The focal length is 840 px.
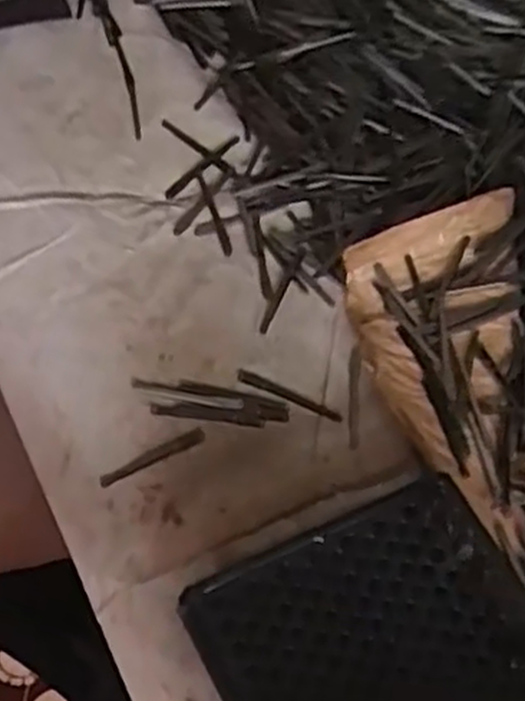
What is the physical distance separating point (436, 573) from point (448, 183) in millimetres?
301

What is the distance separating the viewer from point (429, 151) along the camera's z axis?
0.610m

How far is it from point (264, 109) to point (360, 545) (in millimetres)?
356

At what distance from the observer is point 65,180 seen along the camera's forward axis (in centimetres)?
59.8

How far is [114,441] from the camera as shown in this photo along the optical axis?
0.492 metres

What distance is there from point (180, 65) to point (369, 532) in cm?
41.0

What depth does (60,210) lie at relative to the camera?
22.82 inches

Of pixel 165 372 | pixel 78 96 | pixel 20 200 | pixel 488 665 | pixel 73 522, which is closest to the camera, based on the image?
pixel 488 665

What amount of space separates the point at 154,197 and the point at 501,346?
0.250 metres

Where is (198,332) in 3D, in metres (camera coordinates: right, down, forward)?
(-0.043, -0.010, 0.538)

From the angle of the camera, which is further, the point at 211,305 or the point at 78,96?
the point at 78,96

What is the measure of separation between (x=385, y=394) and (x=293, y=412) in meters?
0.055

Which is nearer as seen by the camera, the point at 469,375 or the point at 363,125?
the point at 469,375

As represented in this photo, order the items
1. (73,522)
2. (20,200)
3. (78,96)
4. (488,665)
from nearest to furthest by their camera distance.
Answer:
(488,665), (73,522), (20,200), (78,96)

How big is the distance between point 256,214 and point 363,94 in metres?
0.118

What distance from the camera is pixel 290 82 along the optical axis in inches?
25.04

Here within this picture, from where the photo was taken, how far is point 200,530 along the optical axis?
1.525 feet

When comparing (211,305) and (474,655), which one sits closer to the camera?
(474,655)

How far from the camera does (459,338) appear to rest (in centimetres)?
53.3

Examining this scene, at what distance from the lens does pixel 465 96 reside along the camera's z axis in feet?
2.040

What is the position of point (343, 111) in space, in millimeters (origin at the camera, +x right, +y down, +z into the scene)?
(53, -163, 627)

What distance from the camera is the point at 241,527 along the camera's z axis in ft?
1.535

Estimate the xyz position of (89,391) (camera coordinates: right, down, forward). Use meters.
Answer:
(-0.108, 0.026, 0.509)
